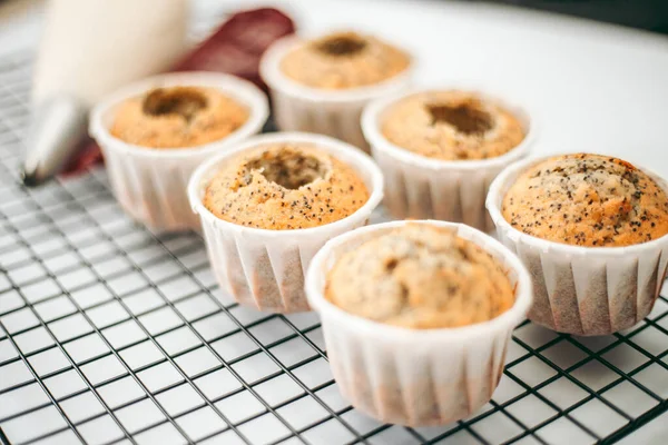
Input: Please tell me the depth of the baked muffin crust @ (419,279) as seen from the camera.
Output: About 30.9 cm.
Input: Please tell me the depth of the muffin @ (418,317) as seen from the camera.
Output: About 30.4 cm.
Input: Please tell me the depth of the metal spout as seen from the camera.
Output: About 47.0 cm.
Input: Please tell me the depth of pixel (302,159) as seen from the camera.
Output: About 39.2 cm.
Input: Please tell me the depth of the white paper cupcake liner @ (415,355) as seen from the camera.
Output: About 30.3 cm.
